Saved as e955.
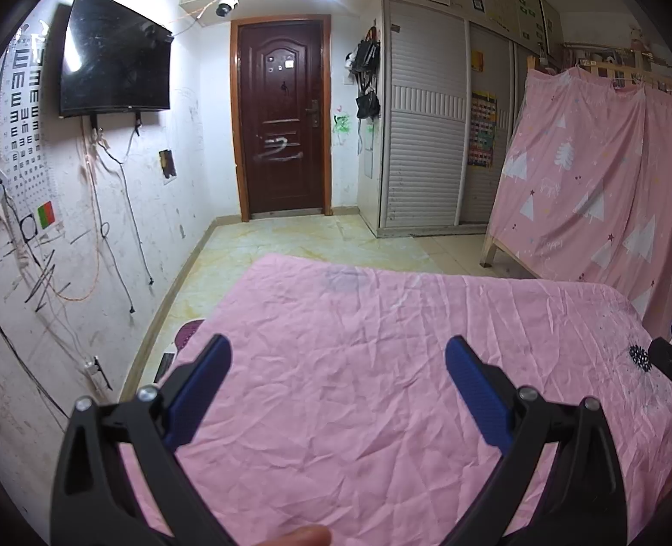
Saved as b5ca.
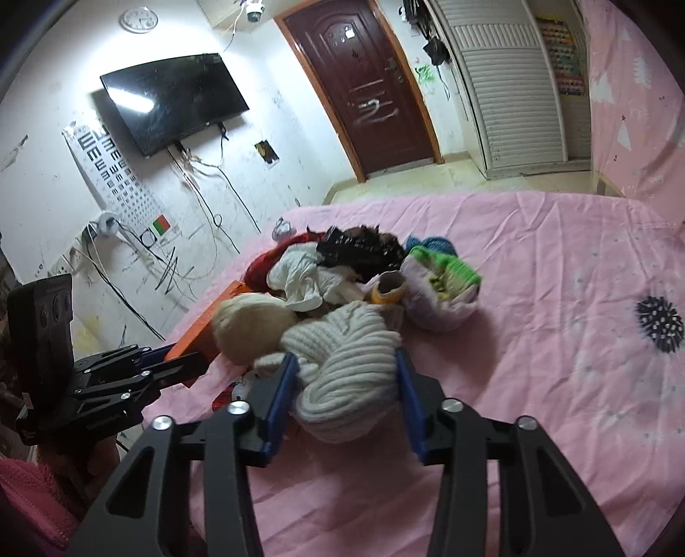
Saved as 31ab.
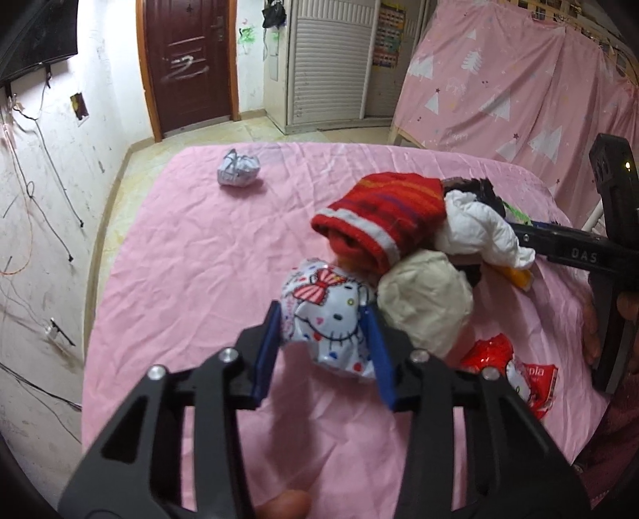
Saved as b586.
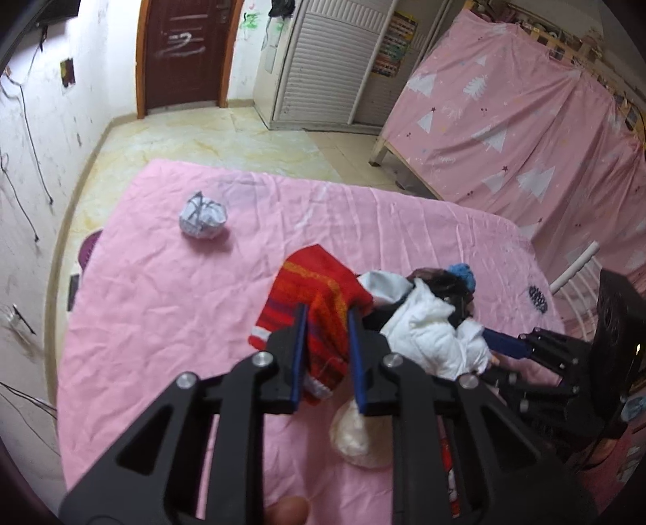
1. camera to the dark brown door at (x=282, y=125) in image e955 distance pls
roughly 214.2 centimetres
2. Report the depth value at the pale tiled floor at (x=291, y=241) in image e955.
roughly 212.4 centimetres
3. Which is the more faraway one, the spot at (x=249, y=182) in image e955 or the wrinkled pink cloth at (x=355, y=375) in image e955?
the spot at (x=249, y=182) in image e955
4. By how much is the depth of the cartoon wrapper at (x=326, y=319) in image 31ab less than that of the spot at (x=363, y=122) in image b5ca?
204.2 centimetres
